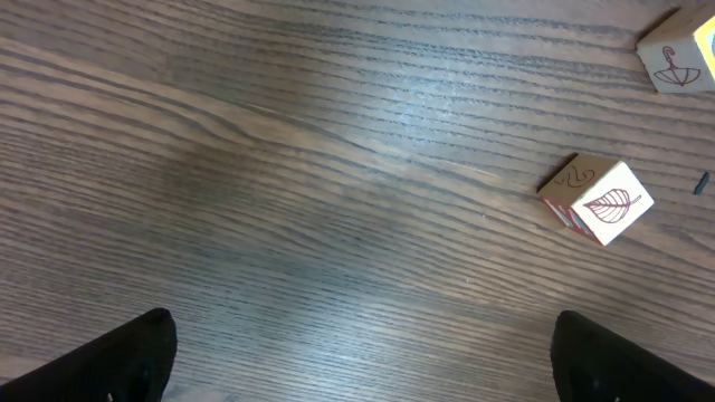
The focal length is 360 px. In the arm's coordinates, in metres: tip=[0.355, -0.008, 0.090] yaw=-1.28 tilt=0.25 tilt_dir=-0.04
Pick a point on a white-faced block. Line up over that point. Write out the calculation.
White-faced block: pixel (597, 197)
Where the gripper would land: (342, 225)
Gap right in the picture ≈ 0.115 m
Gap up in the picture ≈ 0.021 m
Picture right, in the arm's axes = (cos(yaw), sin(yaw)) = (cos(-1.28), sin(-1.28)) = (0.287, -0.958)
Picture up, in the arm's axes = (-sin(yaw), cos(yaw)) = (0.958, 0.287)
Move = gap right × picture right + gap up × picture up = 0.115 × (0.287, -0.958) + 0.021 × (0.958, 0.287) = (0.053, -0.104) m
Target = tip + move = (0.355, -0.008) + (0.053, -0.104) = (0.408, -0.112) m
Length of the move = √(0.053² + (-0.104)²) = 0.117 m
Lined up to begin with (within 0.02 m)? 0.117 ≥ 0.02, so no
